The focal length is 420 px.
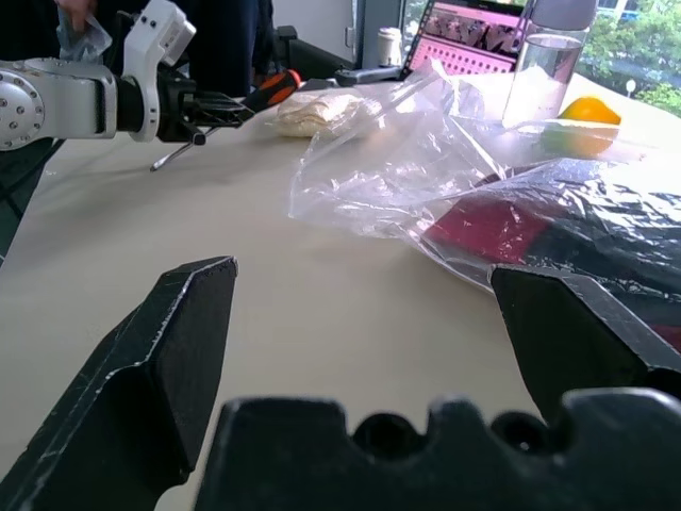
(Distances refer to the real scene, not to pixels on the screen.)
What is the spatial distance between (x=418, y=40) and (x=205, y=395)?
2.848 ft

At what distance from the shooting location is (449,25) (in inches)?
29.98

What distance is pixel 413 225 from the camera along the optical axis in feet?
1.071

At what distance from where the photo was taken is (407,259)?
1.007 ft

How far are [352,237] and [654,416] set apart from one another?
0.928 feet

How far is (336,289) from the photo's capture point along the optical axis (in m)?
0.289

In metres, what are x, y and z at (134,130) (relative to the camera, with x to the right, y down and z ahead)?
(-0.180, -0.113, 0.378)

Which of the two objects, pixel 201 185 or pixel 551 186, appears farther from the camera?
pixel 201 185

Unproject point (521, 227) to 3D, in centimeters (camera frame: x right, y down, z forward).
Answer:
(11.0, -1.7, 24.6)

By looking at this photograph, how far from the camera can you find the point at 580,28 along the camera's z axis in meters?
0.382

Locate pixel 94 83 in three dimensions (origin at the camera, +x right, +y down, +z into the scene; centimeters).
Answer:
(-19.2, -13.8, 33.5)

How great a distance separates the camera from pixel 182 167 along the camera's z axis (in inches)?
17.48

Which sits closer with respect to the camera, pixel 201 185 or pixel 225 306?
pixel 225 306

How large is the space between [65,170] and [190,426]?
466 millimetres

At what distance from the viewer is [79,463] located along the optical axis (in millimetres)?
54

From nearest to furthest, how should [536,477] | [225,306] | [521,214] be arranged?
[536,477] < [225,306] < [521,214]

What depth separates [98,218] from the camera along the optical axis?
371 mm

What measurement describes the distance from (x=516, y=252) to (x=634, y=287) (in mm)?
60

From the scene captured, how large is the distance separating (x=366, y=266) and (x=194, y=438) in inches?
9.47

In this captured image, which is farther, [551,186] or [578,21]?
[578,21]

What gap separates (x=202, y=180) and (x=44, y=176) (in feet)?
0.548

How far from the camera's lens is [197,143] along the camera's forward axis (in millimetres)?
413

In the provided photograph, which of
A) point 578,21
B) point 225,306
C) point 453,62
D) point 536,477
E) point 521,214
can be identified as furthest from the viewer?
point 453,62
